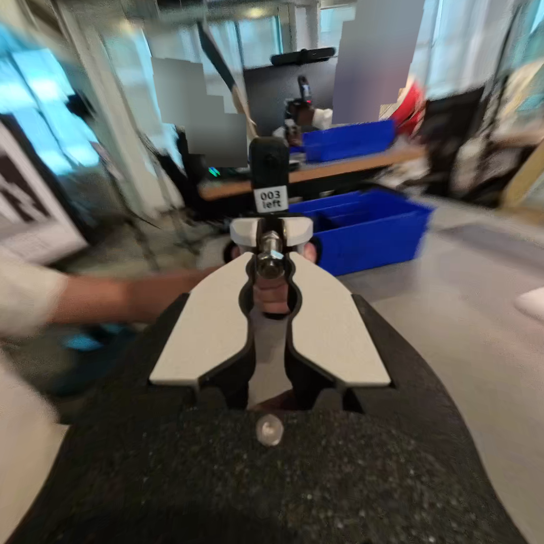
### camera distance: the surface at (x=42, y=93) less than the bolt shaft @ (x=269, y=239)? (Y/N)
N

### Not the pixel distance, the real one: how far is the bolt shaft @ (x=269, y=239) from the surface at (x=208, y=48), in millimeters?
1313

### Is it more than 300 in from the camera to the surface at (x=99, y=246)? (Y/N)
N

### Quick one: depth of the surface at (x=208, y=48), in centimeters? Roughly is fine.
100

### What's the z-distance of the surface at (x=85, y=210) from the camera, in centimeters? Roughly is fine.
373

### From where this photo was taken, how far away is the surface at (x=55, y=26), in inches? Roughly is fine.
123

